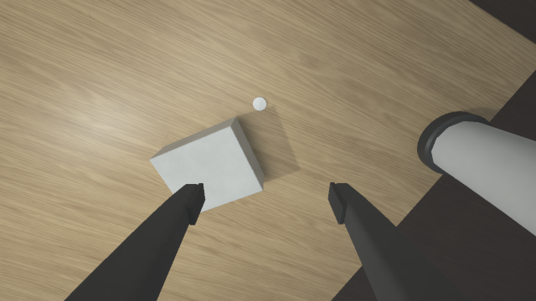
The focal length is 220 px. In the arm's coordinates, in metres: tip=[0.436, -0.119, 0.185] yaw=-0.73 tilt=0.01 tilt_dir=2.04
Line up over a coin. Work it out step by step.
Coin: at (260, 104)
Spot straight below the gripper: (268, 108)
Offset right in the image ≈ -0.012 m
Offset up in the image ≈ 0.007 m
Image right, in the arm's axes = (cos(yaw), sin(yaw)) = (cos(-0.73), sin(-0.73)) = (0.745, -0.667)
Image up, in the arm's axes = (-sin(yaw), cos(yaw)) = (0.667, 0.745)
Move = offset right * image right + offset up * image up = -0.012 * (0.745, -0.667) + 0.007 * (0.667, 0.745) = (-0.004, 0.013) m
New position = tip + move = (0.436, -0.119) + (-0.004, 0.013) = (0.432, -0.106) m
Distance to move = sqrt((-0.004)^2 + 0.013^2) = 0.014 m
Lined up before moving (within 0.02 m)? 0.014 < 0.02, so yes
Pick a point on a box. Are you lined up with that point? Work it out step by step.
Box: at (212, 164)
Spot straight below the gripper: (268, 108)
Offset right in the image ≈ -0.072 m
Offset up in the image ≈ -0.062 m
Image right, in the arm's axes = (cos(yaw), sin(yaw)) = (cos(-0.73), sin(-0.73)) = (0.745, -0.667)
Image up, in the arm's axes = (-sin(yaw), cos(yaw)) = (0.667, 0.745)
Move = offset right * image right + offset up * image up = -0.072 * (0.745, -0.667) + (-0.062) * (0.667, 0.745) = (-0.095, 0.002) m
New position = tip + move = (0.436, -0.119) + (-0.095, 0.002) = (0.341, -0.117) m
Distance to move = sqrt((-0.095)^2 + 0.002^2) = 0.095 m
Lined up (within 0.02 m)? 0.095 >= 0.02, so no
